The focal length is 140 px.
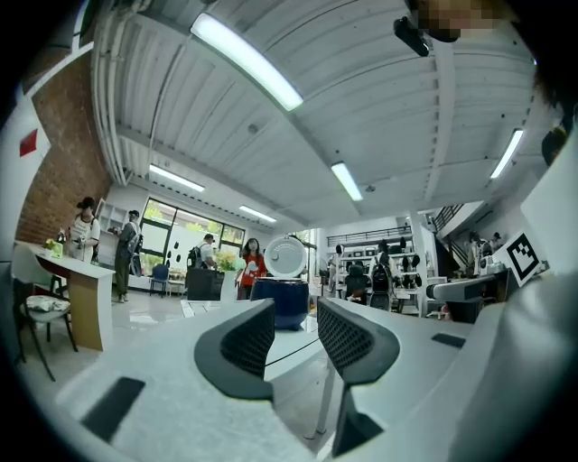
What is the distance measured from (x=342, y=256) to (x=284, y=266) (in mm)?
3203

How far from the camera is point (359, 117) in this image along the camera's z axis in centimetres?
136.2

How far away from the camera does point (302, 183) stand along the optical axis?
9.439 ft

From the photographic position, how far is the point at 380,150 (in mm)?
1792

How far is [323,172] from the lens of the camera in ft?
8.23

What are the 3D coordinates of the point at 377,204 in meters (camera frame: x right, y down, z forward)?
(2.280, -0.731, 3.410)

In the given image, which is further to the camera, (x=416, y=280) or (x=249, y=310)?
(x=416, y=280)

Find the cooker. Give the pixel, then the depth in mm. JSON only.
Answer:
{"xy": [281, 300], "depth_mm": 524}

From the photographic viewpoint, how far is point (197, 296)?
1.40 meters

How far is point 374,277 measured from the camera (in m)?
1.90

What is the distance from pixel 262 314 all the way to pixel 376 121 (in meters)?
2.26

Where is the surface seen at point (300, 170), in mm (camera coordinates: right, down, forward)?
(112, -1152, 2497)

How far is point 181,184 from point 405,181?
17.521 ft

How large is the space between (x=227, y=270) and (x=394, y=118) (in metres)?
2.49

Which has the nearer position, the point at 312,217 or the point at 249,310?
the point at 249,310

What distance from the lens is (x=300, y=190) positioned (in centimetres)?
316.2

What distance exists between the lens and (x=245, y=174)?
2.63 m

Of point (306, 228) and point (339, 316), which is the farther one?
point (306, 228)
